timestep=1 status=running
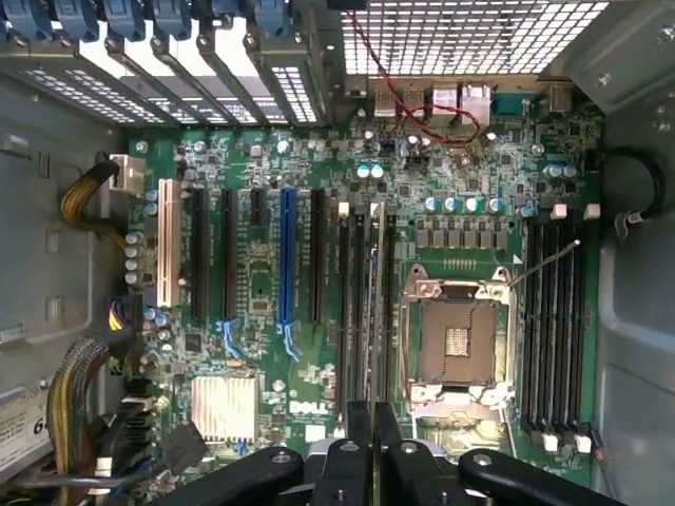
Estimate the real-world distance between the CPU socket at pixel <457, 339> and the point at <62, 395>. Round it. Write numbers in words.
Twenty-three centimetres.

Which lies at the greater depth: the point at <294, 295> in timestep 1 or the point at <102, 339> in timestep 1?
The point at <294, 295> in timestep 1.

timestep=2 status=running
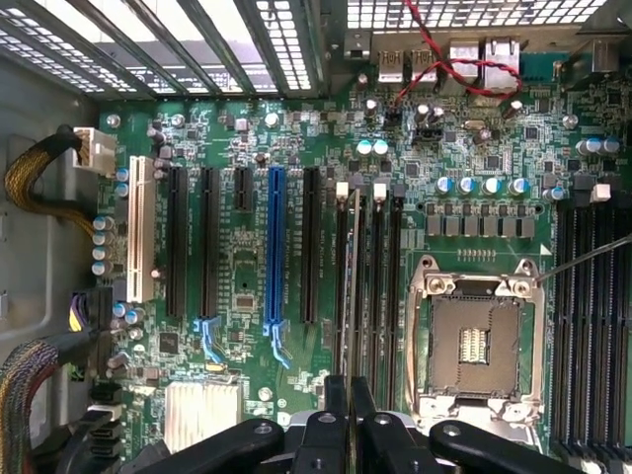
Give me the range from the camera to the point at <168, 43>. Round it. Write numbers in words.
Seventeen centimetres.

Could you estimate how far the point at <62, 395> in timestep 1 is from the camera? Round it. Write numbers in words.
Twenty-one centimetres.

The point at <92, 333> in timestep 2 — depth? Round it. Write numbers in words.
Nineteen centimetres.

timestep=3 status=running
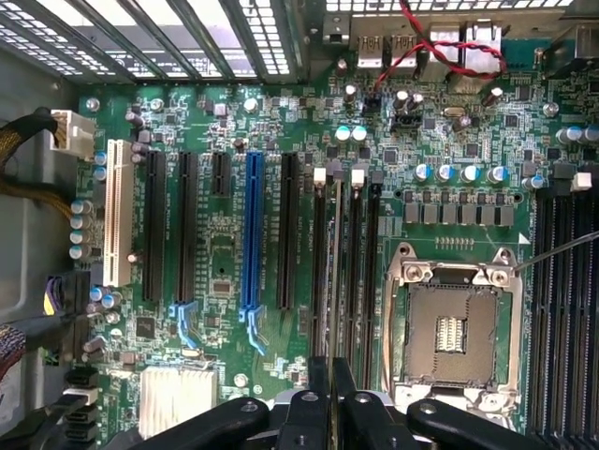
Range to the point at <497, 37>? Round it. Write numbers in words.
Eighteen centimetres.

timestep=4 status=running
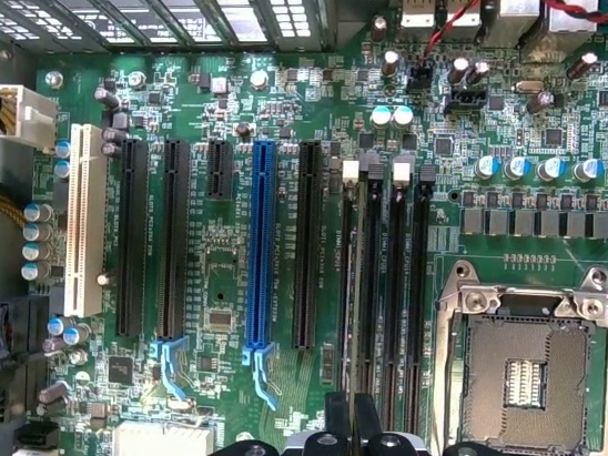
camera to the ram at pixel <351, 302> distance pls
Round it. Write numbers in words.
Nineteen centimetres.

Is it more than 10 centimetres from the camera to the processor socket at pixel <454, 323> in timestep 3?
Yes.

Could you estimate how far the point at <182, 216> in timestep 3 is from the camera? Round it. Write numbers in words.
Twenty-two centimetres.

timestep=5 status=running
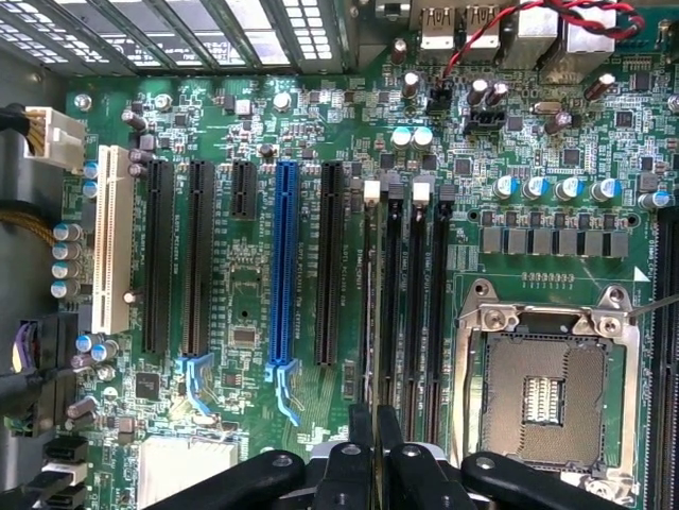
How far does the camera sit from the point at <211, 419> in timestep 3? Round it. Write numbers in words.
Nine centimetres.

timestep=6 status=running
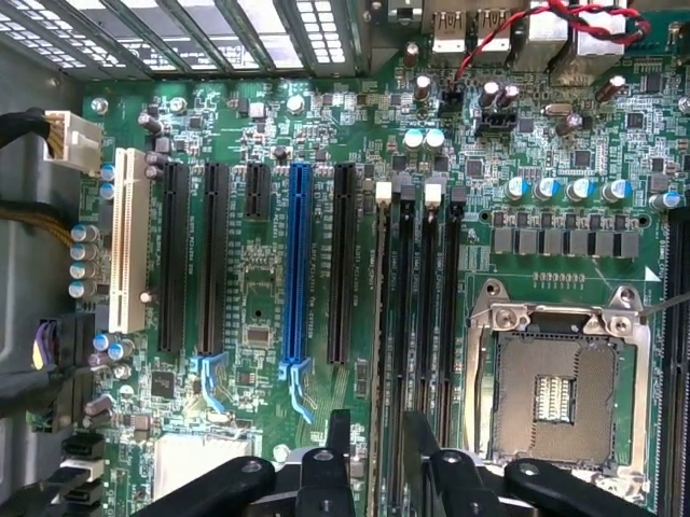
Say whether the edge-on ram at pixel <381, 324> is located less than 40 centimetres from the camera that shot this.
Yes.

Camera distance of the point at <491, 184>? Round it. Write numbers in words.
Nineteen centimetres.

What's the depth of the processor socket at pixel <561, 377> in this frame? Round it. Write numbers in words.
Nineteen centimetres.

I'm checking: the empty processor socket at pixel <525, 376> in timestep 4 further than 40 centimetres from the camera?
No.

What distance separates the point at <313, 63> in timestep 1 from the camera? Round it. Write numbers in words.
Nineteen centimetres.

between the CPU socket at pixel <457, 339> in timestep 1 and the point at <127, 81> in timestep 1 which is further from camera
The CPU socket at pixel <457, 339> in timestep 1.

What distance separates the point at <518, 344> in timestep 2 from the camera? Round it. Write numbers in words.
Twenty-two centimetres.

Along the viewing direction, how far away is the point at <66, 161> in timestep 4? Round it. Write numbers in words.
Twenty centimetres.

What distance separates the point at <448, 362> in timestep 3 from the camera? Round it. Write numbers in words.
Twenty-one centimetres.

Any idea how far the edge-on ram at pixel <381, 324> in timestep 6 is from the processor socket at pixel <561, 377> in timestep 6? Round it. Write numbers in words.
Eight centimetres.

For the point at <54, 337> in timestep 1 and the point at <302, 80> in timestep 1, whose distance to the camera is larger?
The point at <54, 337> in timestep 1.

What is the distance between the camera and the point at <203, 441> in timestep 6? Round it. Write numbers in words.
Twenty centimetres.

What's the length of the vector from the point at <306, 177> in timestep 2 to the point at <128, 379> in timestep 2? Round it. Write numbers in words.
Seventeen centimetres.

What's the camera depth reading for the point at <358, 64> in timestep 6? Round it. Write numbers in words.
Nineteen centimetres.

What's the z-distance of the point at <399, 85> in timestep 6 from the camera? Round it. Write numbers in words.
Nineteen centimetres.

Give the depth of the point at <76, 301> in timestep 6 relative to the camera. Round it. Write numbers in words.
Twenty-one centimetres.

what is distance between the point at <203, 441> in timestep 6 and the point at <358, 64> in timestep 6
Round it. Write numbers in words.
Nineteen centimetres.

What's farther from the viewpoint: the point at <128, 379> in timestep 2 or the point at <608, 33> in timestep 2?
The point at <128, 379> in timestep 2.

